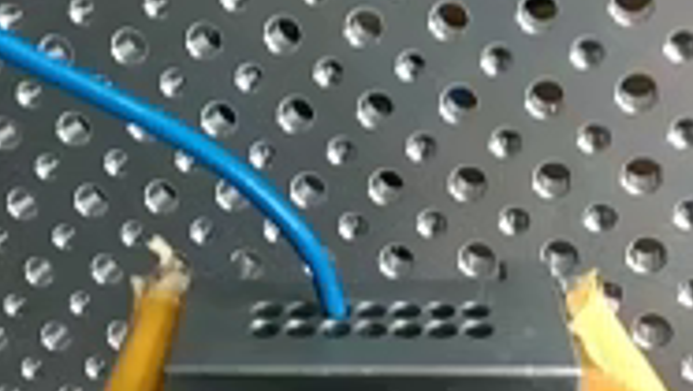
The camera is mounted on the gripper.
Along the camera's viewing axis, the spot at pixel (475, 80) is 10.2 inches out.
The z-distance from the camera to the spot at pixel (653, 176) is 10.3 inches.
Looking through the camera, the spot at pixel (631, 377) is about 4.6 inches away.
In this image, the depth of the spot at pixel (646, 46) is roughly 9.7 inches.
